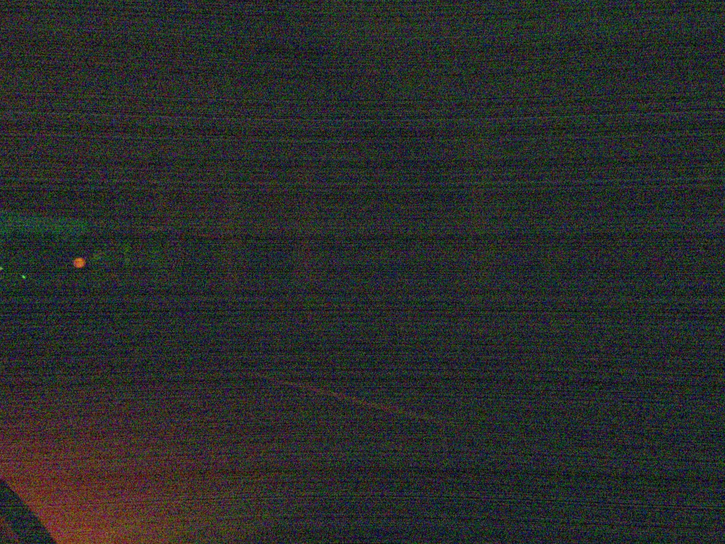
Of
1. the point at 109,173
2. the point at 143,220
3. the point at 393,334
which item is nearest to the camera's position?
the point at 393,334

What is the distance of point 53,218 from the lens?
2523 centimetres

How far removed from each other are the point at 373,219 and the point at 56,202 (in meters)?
17.4

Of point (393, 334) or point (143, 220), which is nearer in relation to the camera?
point (393, 334)

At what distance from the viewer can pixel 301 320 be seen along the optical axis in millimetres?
14635

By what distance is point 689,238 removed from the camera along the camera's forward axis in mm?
28289

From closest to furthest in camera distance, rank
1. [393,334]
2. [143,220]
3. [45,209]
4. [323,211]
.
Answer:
[393,334]
[323,211]
[45,209]
[143,220]

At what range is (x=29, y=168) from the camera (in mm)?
15471

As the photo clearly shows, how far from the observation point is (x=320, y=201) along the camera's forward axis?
1490cm

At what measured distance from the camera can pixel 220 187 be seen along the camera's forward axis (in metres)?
19.3

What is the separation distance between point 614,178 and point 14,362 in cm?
2049

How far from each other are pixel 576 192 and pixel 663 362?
16037mm

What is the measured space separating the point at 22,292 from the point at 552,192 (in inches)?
1623

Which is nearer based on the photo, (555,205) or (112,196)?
(112,196)

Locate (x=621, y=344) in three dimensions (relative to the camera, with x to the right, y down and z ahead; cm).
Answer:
(529, 143, 925)

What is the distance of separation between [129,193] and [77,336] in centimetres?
997

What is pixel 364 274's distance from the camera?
143ft

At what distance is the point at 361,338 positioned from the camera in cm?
1036

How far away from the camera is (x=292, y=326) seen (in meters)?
13.1

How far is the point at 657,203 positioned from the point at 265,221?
22962mm

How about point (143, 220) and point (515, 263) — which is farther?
point (515, 263)

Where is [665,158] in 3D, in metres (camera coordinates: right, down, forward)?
(10.78, -3.90, 16.06)

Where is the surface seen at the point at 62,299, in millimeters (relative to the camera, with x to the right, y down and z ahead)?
(-19363, 1740, 29133)
